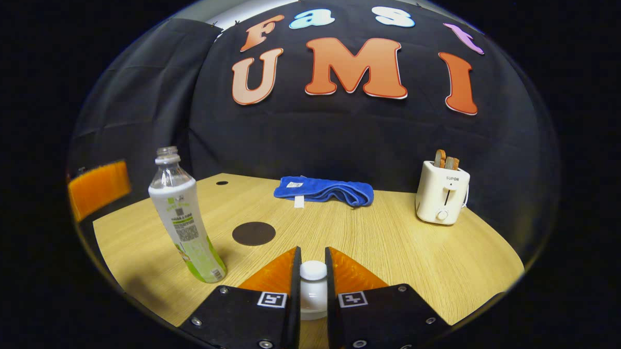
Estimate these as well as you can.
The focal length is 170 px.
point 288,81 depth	56.9 cm
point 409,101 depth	43.5 cm
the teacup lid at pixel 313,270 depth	10.8 cm
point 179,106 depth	65.1 cm
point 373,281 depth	8.2 cm
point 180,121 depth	68.6 cm
